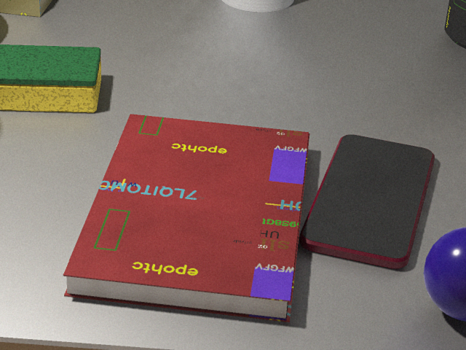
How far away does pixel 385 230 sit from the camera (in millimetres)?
685

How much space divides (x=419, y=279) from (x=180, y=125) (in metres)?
0.223

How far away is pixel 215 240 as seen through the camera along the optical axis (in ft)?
2.139

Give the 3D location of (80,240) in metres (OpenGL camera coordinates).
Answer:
(-0.096, -0.041, -0.645)

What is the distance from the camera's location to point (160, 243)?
646mm

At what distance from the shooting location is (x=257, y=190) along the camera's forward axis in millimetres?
703

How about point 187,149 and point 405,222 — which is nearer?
point 405,222

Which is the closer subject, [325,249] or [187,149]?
[325,249]

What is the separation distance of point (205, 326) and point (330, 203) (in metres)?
0.149

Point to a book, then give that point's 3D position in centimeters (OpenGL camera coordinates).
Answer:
(195, 219), at (-2.4, -2.9, -67.0)

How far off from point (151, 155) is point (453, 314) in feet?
0.813

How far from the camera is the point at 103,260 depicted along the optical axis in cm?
62.9

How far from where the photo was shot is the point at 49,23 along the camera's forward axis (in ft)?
3.130

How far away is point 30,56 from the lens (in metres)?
0.828

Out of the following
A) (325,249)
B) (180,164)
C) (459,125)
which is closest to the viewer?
(325,249)

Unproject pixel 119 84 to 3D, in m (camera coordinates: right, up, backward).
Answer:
(-0.095, 0.075, -0.859)

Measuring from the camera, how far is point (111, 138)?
78.5 centimetres

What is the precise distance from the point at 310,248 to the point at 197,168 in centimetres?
10.5
